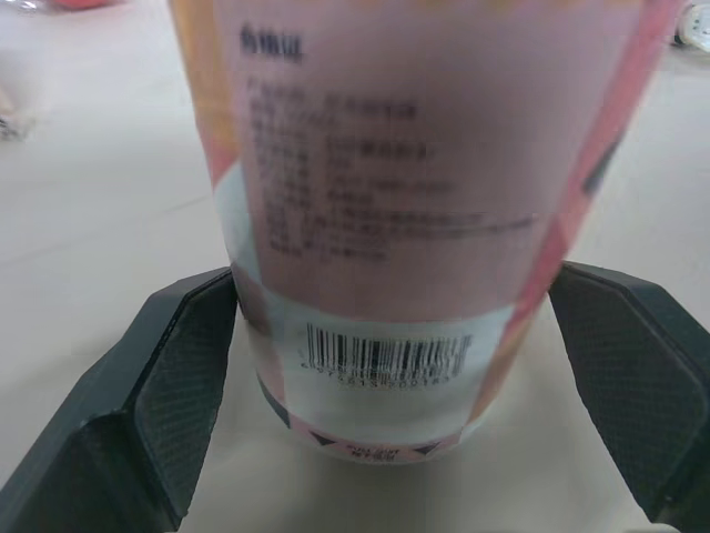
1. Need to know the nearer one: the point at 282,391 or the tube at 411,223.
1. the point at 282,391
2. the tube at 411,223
2
